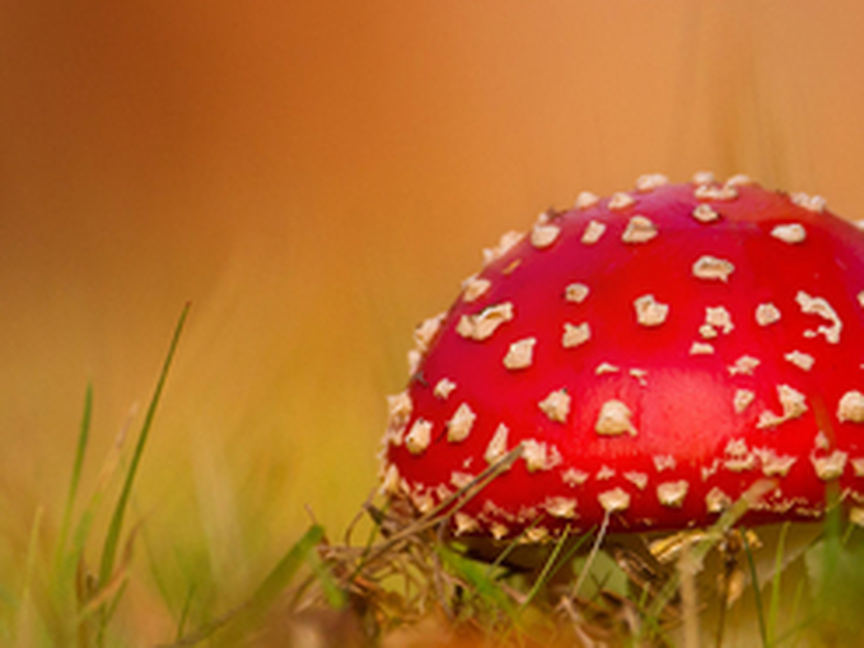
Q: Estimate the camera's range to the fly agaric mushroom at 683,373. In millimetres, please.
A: 295
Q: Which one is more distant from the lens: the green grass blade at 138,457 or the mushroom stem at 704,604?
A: mushroom stem
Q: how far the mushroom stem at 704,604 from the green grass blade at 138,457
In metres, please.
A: 0.093
